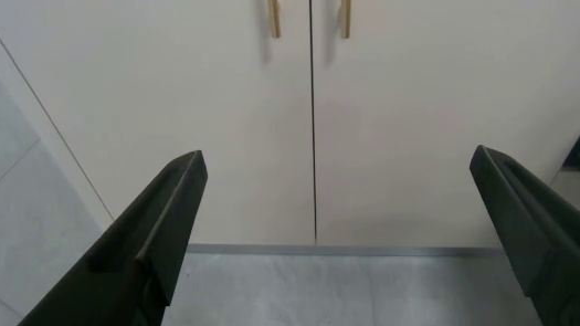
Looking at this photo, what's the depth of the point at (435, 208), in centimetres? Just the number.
62.1

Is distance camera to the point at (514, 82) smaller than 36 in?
Yes.

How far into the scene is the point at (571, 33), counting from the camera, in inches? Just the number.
15.9

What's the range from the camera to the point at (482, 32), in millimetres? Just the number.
412

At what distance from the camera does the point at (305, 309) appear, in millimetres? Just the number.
733

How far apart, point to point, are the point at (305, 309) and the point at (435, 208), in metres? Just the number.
0.341

